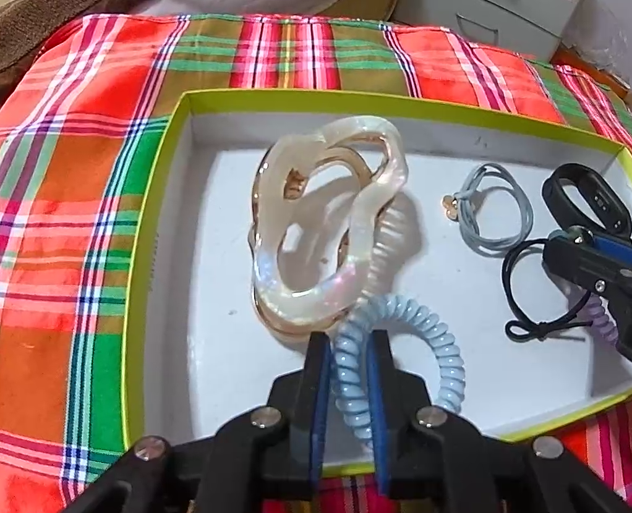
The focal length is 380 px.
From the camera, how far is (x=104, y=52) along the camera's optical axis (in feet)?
0.685

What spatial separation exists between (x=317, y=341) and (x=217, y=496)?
6.7cm

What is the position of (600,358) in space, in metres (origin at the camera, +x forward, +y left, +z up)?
(0.146, -0.140, -0.053)

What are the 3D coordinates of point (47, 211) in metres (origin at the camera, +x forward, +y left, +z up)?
(0.150, 0.131, 0.020)

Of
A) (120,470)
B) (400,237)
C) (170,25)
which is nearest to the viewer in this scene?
(120,470)

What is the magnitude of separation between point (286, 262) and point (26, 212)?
0.135 metres

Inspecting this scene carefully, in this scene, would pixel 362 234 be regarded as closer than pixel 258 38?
Yes

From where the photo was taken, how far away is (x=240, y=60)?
0.218 metres

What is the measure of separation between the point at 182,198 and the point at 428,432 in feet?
0.442

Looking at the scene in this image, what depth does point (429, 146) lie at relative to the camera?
0.194 meters

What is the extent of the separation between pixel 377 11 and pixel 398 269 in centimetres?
78.6

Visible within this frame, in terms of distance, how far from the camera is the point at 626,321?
3.84 inches

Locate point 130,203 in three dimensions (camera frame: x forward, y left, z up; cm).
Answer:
(15.9, 8.6, 2.4)

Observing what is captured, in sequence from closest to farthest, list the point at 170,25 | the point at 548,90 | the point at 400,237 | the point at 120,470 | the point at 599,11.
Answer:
the point at 120,470, the point at 400,237, the point at 170,25, the point at 548,90, the point at 599,11

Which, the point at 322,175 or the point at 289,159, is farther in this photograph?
the point at 322,175

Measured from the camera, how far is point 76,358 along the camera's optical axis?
0.403ft

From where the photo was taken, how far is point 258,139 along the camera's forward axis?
0.183 m

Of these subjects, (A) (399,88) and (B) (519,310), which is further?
(A) (399,88)

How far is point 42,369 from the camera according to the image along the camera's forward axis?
0.117 meters

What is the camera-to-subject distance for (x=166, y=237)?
14.0 cm

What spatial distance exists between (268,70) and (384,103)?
8.9 centimetres

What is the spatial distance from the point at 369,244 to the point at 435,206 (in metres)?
0.072

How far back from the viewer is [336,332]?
135 mm
